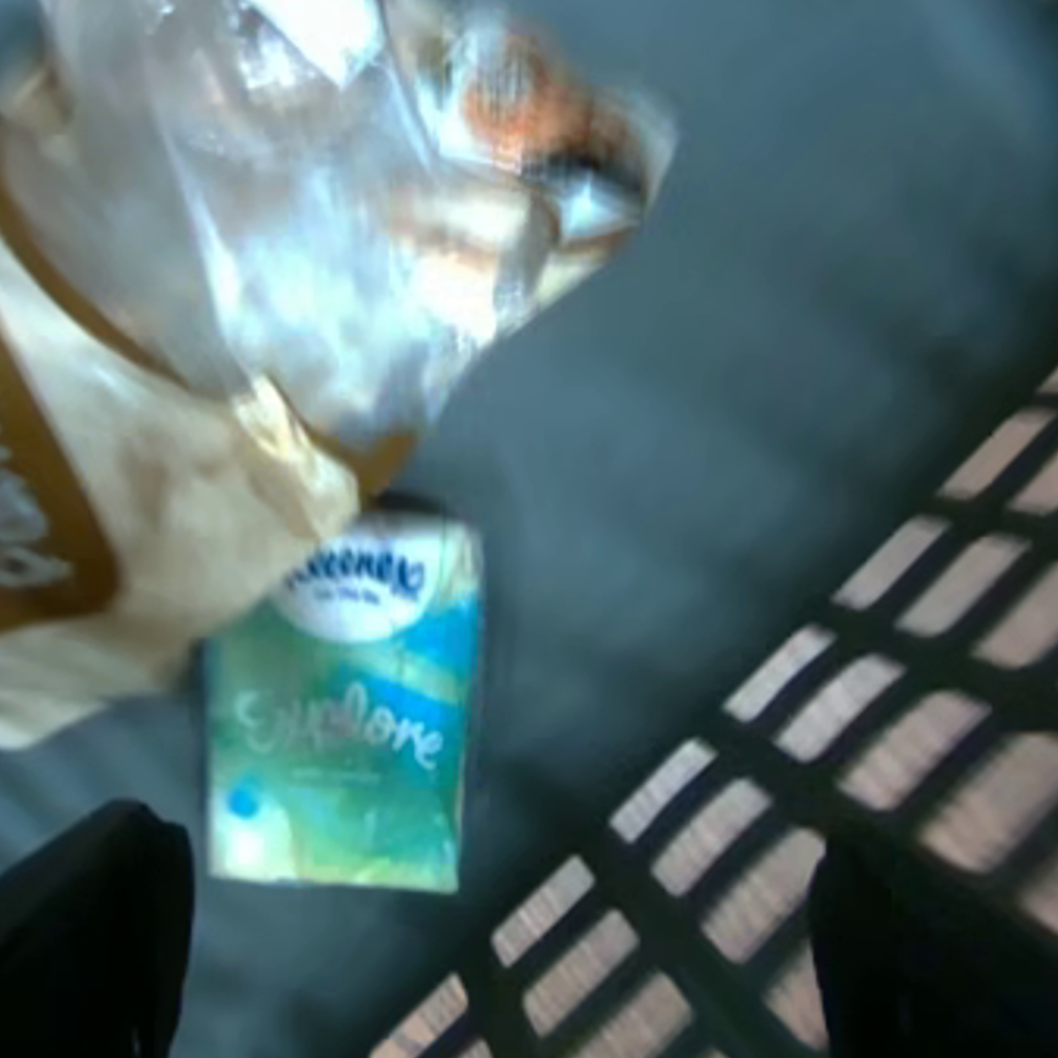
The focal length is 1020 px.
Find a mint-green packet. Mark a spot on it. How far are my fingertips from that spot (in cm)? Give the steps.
Where the fingertips would meet: pixel (485, 863), depth ≈ 9.5 cm
Mint-green packet: pixel (340, 673), depth ≈ 21.1 cm
Ahead = object depth - fingertip depth = 21.1 - 9.5 = 11.6 cm
Right of the fingertips ≈ -3.1 cm
Down from the fingertips ≈ 0.1 cm
Straight-line distance = sqrt(ahead^2 + right^2 + down^2) = sqrt(11.6^2 + (-3.1)^2 + 0.1^2) = 12.0 cm
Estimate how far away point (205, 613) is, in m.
0.198
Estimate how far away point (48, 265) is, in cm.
17.9
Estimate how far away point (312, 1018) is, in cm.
23.4
